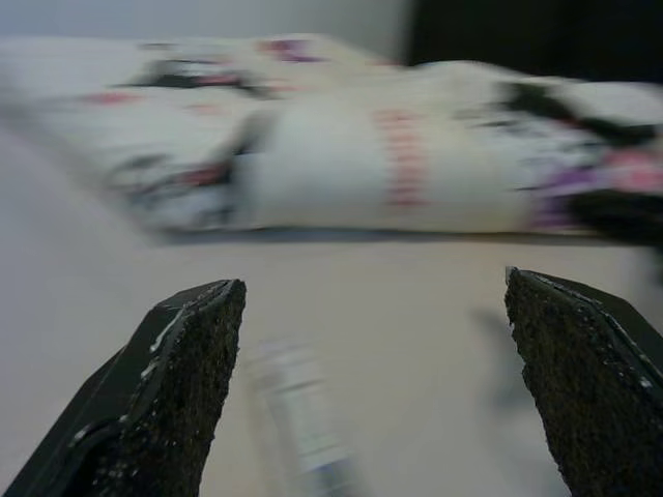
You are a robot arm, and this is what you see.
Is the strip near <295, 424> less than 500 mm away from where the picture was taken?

yes

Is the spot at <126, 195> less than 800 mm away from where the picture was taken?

yes

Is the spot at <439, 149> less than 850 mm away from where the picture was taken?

yes

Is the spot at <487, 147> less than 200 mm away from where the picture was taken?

no

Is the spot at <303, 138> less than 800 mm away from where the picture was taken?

yes

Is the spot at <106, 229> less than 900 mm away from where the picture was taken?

yes

